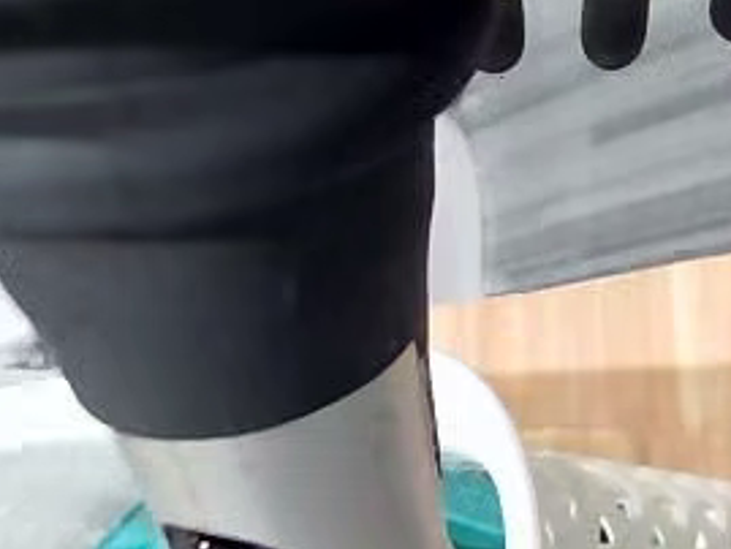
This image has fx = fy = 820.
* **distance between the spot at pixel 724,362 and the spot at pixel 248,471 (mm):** 288
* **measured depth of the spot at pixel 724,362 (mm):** 313
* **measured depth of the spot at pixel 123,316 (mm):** 66
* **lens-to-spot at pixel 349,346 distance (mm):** 66
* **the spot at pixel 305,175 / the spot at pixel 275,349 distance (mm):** 14
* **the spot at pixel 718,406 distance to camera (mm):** 312
